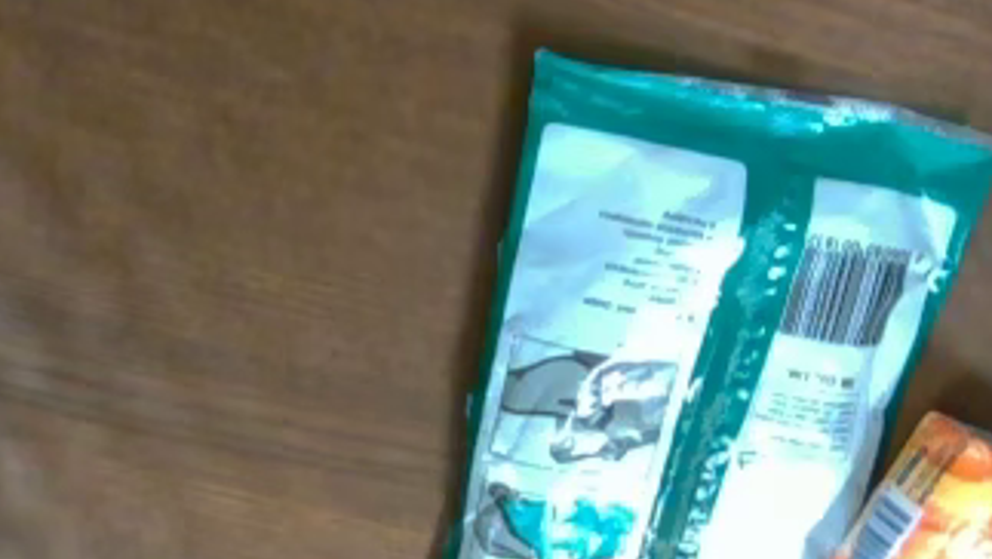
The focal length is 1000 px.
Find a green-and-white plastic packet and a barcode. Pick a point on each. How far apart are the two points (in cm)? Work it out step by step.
Green-and-white plastic packet: at (741, 219), depth: about 28.1 cm
Barcode: at (852, 281), depth: about 29.0 cm
Offset across the image: about 3.9 cm
Depth offset = 29.0 - 28.1 = 0.9 cm
Straight-line distance = sqrt(offset across the image^2 + depth offset^2) = sqrt(3.9^2 + 0.9^2) = 4.0 cm
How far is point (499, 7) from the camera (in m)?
0.282
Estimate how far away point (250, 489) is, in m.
0.317
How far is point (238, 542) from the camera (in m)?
0.321
